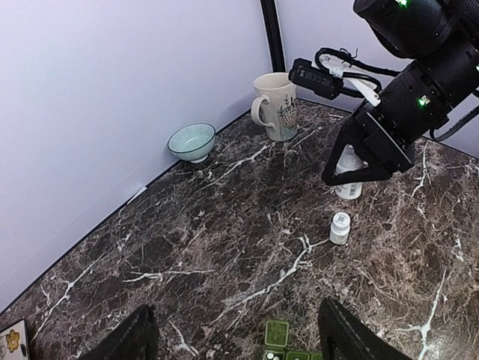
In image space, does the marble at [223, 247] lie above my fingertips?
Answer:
Yes.
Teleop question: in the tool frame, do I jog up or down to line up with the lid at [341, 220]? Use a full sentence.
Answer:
In the gripper frame, pointing straight at the lid at [341, 220] requires the gripper to move down.
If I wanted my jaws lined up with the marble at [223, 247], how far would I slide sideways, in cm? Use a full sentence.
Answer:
The lateral offset of the marble at [223, 247] from the gripper fingertips is 2.0 centimeters left.
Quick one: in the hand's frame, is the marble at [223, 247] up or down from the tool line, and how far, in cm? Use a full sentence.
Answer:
The up/down move of the end effector in its own frame that lines it up with the marble at [223, 247] is 18.1 centimeters down.
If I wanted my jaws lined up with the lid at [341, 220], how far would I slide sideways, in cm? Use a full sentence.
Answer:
The lateral offset of the lid at [341, 220] from the gripper fingertips is 15.0 centimeters right.
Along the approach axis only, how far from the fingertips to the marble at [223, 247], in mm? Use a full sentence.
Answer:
To be level with the marble at [223, 247], the gripper must still advance 272 millimeters.
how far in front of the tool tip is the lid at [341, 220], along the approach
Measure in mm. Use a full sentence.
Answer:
The remaining forward travel before the fingers are even with the lid at [341, 220] is 225 millimeters.
